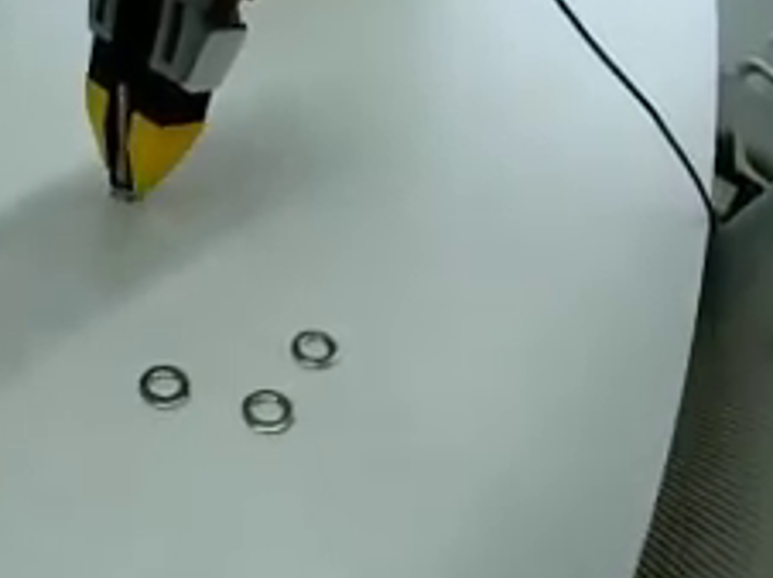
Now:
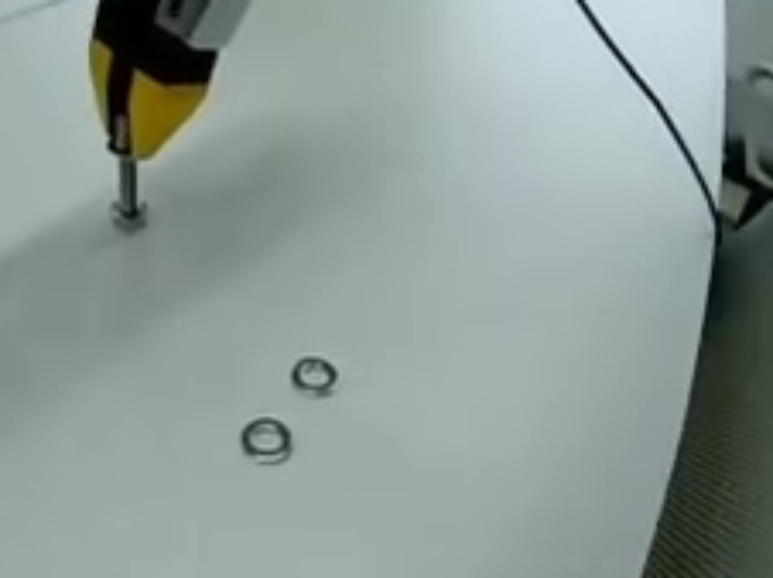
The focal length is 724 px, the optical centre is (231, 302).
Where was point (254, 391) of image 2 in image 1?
[253, 363]
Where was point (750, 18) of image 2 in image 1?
[743, 14]
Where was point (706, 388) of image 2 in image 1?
[699, 374]
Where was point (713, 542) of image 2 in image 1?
[708, 525]
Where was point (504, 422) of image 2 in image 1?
[502, 401]
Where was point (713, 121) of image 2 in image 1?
[705, 115]
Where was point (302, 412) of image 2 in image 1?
[302, 384]
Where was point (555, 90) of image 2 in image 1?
[550, 79]
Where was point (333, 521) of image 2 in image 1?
[332, 496]
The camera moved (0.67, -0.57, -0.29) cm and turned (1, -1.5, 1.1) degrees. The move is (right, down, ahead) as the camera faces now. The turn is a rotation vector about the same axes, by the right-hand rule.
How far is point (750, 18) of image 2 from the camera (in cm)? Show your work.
Same point in image 1: (743, 14)
Lens distortion: too large to triangulate
Depth ≈ 192.3 cm
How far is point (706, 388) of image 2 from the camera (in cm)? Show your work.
Same point in image 1: (699, 374)
Lens distortion: too large to triangulate
Depth ≈ 30.2 cm
